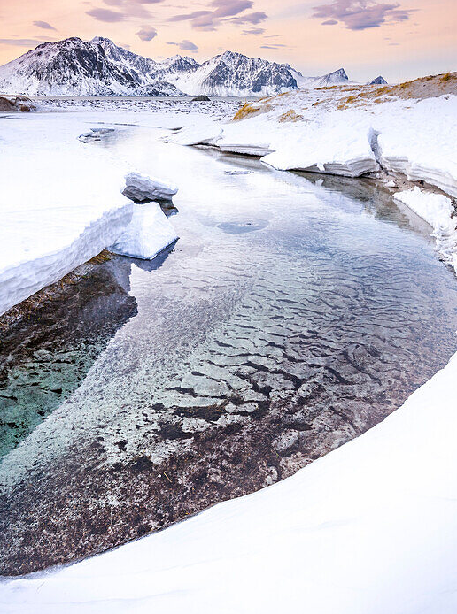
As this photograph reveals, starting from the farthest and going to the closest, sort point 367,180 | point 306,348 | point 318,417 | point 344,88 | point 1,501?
point 344,88, point 367,180, point 306,348, point 318,417, point 1,501

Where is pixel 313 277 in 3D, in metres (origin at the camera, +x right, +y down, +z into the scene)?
(1.65, -0.61, 8.02)

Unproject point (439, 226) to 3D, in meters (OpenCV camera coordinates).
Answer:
(5.83, -2.27, 11.29)

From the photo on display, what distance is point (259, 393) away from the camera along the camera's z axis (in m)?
5.05

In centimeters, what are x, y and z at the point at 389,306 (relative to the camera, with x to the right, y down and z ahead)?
(268, -4, 702)

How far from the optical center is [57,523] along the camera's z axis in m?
3.57

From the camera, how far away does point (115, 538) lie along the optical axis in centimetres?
347

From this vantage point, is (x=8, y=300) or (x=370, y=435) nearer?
(x=370, y=435)

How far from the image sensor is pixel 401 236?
10.6m

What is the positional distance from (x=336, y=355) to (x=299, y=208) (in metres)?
8.29

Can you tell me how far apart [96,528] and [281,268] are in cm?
588

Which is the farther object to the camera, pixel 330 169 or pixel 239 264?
pixel 330 169

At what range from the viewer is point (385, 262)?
29.2 ft

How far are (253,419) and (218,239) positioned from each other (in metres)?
6.00

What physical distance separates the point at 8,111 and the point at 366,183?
2210 inches

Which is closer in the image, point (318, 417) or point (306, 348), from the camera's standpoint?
point (318, 417)

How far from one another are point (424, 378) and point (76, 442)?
13.4 feet

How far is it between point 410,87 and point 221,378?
31.4 meters

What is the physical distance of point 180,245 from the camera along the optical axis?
9.45 m

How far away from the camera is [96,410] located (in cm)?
469

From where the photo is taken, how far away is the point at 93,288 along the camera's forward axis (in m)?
7.34

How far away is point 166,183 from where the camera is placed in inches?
500

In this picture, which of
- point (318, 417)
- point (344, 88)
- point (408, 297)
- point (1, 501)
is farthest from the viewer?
point (344, 88)
